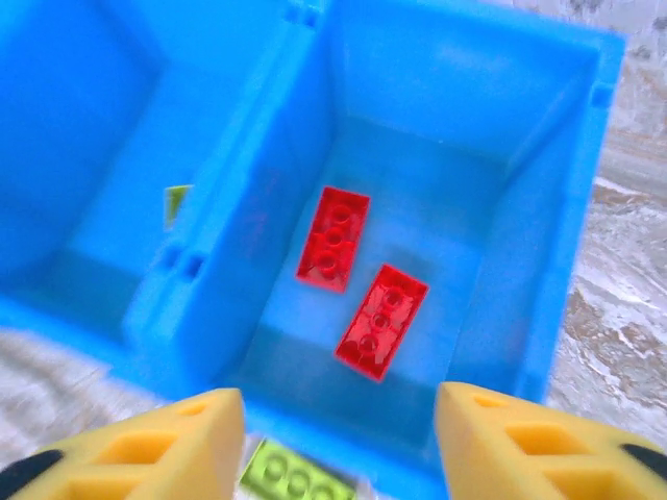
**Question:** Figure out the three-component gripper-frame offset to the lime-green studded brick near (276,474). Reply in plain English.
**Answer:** I'd say 0.035 metres to the left, 0.152 metres down and 0.092 metres forward.

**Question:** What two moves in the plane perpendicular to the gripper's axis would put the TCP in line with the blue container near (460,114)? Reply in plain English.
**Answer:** 0.081 metres to the right and 0.040 metres up should do it.

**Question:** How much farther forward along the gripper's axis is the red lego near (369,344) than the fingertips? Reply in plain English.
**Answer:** Approximately 0.127 metres.

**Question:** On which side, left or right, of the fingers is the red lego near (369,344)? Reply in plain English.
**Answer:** Looks like right.

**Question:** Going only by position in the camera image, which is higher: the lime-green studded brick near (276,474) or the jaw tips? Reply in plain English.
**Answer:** In the camera image, the jaw tips appear higher than the lime-green studded brick near (276,474).

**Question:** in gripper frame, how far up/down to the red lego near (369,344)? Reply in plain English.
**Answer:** The up/down offset of the red lego near (369,344) from the tool axis, in the end effector's frame, is 0.082 metres down.

